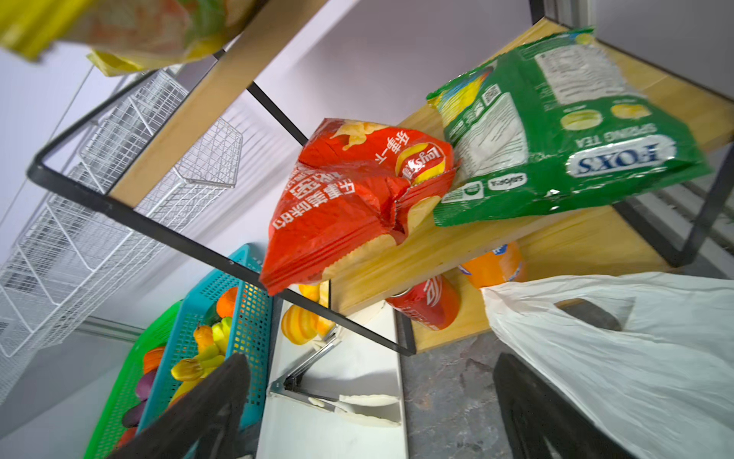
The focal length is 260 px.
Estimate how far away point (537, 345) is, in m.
0.245
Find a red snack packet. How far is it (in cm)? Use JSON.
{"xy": [368, 169], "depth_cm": 17.6}
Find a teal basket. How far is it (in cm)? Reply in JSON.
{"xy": [248, 335], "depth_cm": 48.3}
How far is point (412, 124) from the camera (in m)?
0.305
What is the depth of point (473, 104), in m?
0.203
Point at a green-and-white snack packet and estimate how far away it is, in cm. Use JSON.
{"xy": [562, 140], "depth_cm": 14.9}
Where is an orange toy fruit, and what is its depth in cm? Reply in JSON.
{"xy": [225, 305], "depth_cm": 56.7}
